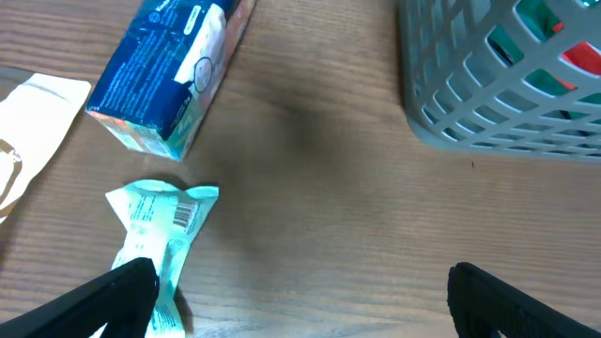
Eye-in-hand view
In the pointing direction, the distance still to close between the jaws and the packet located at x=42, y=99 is 17.8 cm.
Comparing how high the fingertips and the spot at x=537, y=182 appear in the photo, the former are lower.
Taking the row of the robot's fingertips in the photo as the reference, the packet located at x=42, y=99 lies above it.
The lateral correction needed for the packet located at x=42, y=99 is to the left.
